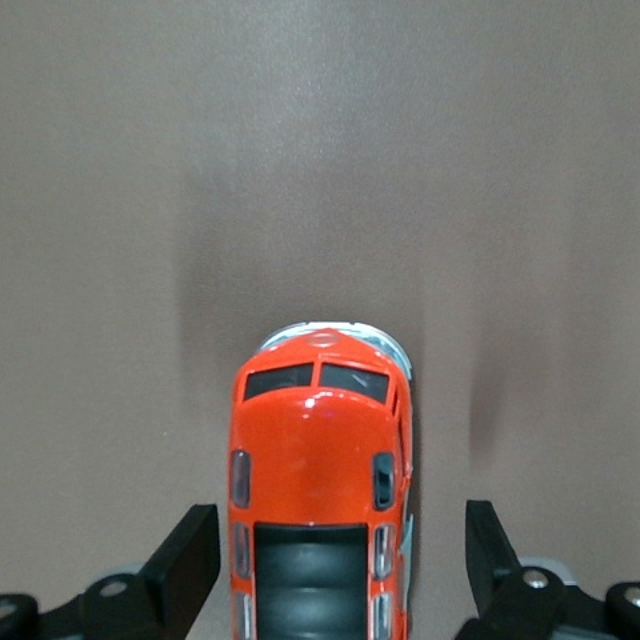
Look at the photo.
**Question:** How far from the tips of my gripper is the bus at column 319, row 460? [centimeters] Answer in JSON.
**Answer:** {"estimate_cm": 5.1}

